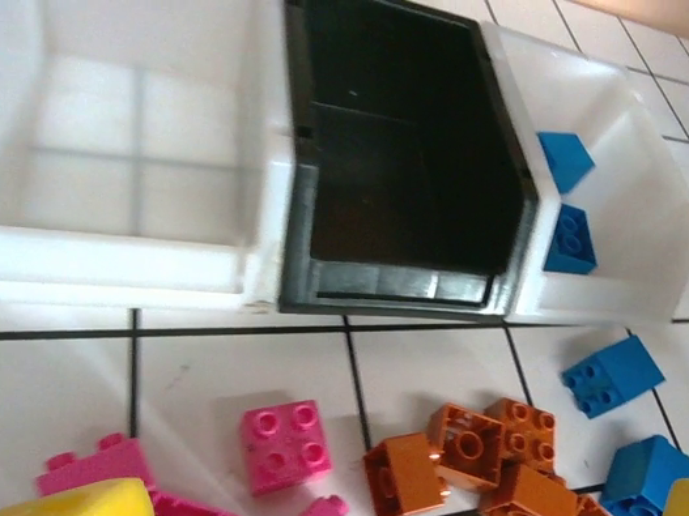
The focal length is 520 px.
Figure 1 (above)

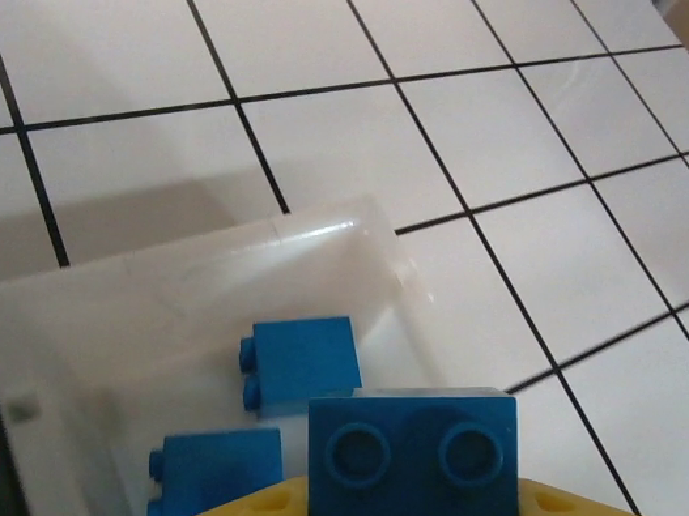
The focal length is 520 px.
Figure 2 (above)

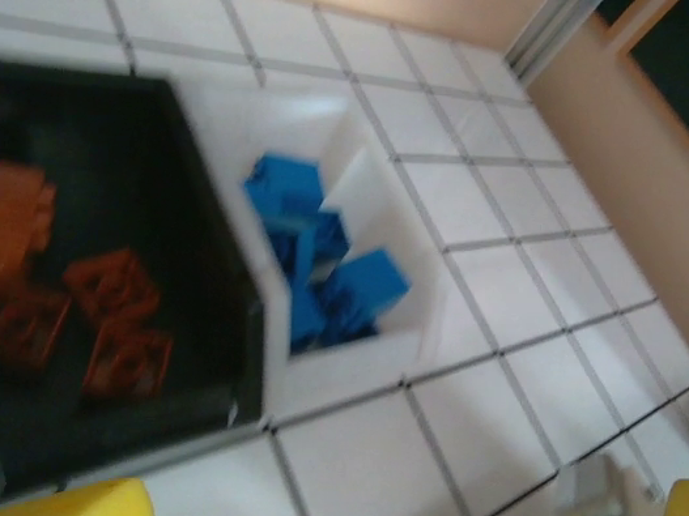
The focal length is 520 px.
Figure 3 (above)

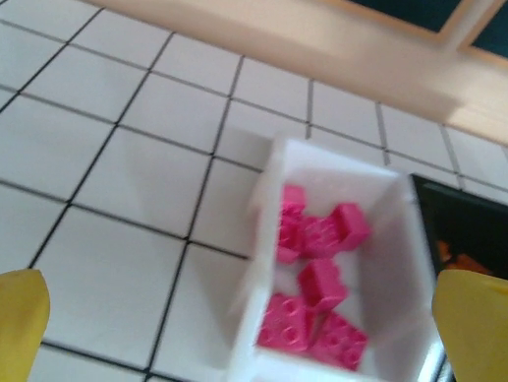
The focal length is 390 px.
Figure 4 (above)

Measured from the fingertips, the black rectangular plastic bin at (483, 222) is 0.333m away.
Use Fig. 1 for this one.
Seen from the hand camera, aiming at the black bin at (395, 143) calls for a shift up.
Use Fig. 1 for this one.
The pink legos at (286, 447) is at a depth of 0.210m.
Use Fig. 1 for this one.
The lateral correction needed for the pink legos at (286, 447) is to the left.
